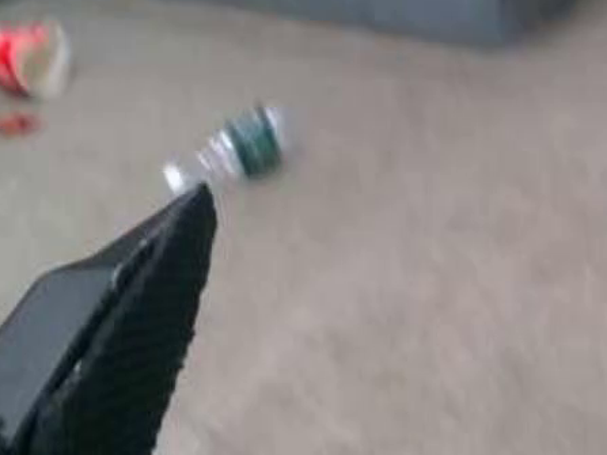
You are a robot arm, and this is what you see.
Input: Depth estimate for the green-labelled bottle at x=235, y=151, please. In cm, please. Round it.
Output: 84cm
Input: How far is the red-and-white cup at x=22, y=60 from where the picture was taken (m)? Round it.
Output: 1.26m
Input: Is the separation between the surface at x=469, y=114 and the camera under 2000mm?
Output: yes
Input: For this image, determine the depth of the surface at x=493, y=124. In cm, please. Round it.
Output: 84cm
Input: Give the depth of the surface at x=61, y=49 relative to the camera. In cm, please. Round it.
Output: 131cm
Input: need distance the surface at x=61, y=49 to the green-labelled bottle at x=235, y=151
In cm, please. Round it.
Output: 62cm
